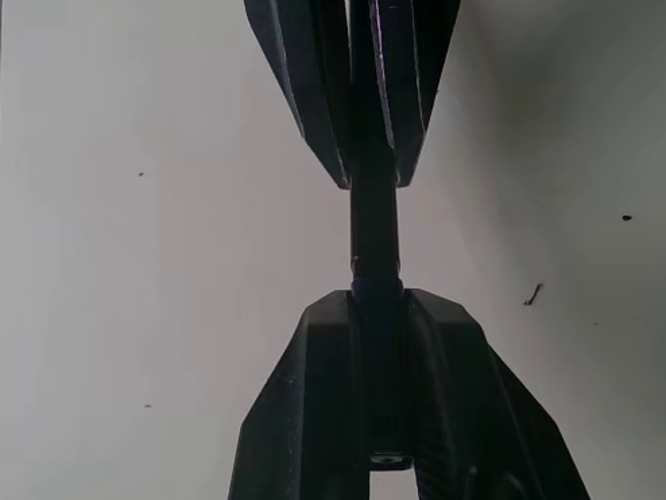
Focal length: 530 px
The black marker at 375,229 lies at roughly 9.9 centimeters from the camera.
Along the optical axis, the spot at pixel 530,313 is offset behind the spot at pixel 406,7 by 3.9 centimeters.
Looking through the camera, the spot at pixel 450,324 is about 7.6 centimeters away.
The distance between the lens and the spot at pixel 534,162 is 12.8 centimeters.
